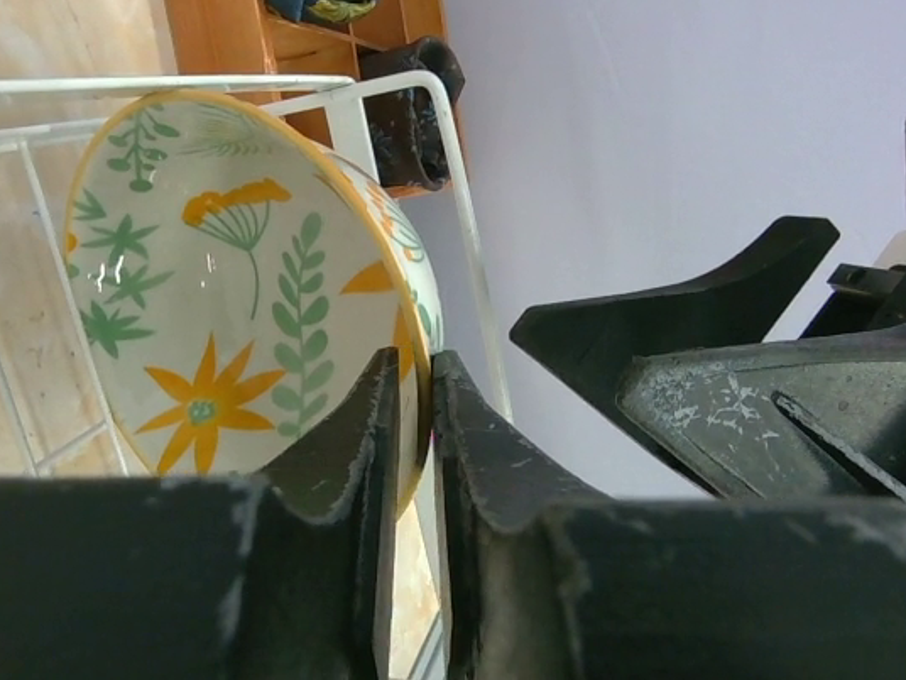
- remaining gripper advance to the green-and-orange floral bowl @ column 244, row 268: 3.9 centimeters
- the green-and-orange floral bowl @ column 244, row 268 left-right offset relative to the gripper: Left by 4.8 centimeters
